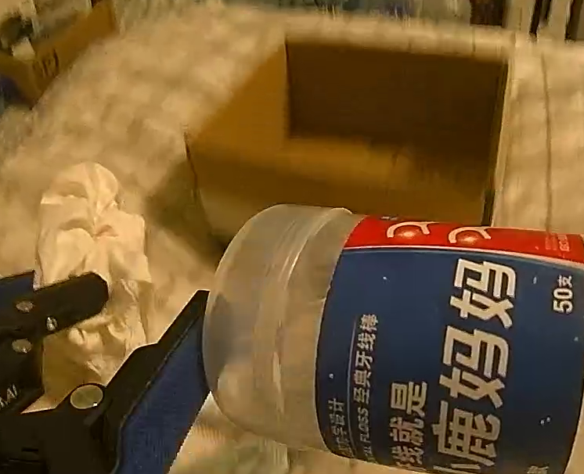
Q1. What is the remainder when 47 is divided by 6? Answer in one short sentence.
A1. The remainder is 5.

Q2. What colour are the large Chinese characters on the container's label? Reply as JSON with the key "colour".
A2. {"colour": "white"}

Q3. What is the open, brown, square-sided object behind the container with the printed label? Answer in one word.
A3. Box

Q4. How far would I have to move to get from the cloth at x=90, y=226 to the box at x=360, y=140 in a straight line?
A4. 0.336 meters

Q5. I need to know: is the cloth at x=90, y=226 nearer the camera than pixel x=290, y=286 is? (Y/N)
A5. N

Q6. Depth to pixel x=324, y=415, please.
A6. 0.092 meters

Q7. depth of the box at x=360, y=140
A7. 0.488 meters

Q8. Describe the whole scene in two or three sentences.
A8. A black gripper reaches in from the lower left beside a clear plastic container with a blue and red label printed with Chinese characters. Behind the container is an open cardboard box, and a crumpled white tissue or cloth lies to the left. Everything rests on a pale, soft-looking surface, with more items blurred in the background.

